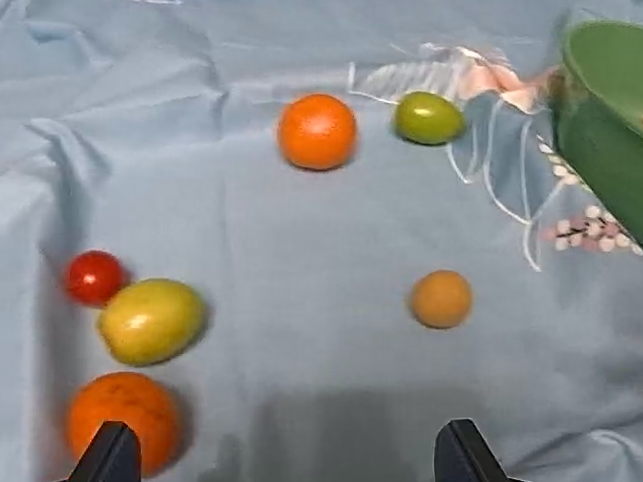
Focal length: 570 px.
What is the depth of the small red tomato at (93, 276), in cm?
27.5
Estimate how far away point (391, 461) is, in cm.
21.0
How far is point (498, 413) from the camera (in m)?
0.221
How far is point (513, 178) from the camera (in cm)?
30.4
